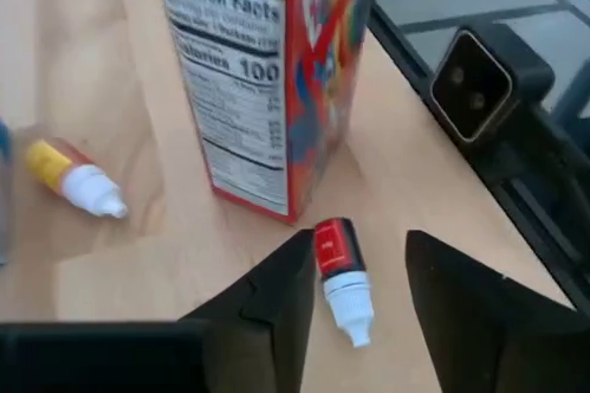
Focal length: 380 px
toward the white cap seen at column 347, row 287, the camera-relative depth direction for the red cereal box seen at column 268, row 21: farther
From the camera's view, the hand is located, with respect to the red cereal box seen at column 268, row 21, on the right.
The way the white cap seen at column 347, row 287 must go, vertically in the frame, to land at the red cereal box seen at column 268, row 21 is up.
